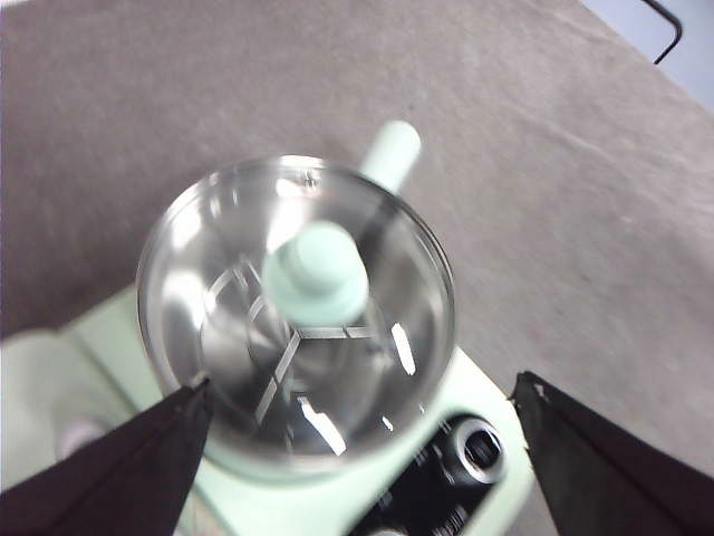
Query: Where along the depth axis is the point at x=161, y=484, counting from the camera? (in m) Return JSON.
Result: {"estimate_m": 0.098}
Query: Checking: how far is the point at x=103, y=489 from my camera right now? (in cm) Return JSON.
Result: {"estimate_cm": 8.0}
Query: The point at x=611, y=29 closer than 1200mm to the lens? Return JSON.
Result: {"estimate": true}
